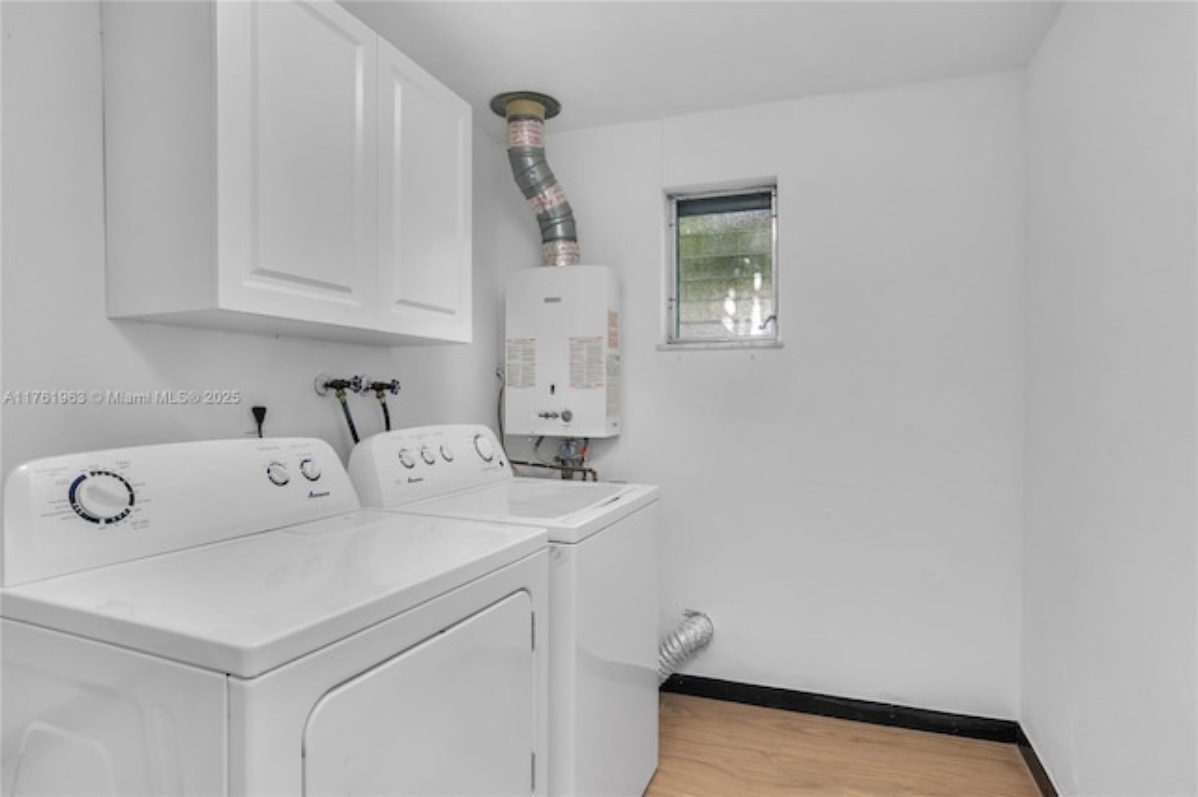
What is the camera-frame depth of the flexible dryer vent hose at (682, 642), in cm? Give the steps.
Edges: (658, 672), (711, 619)
True size across the line of sight ≈ 28.9 cm
Size in pixels = √((711 − 658)² + (672 − 619)²) = 75 px
Focal length ≈ 650 px
Depth = focal length × true size / size in pixels = 650 × 28.9 / 75 = 250.5 cm
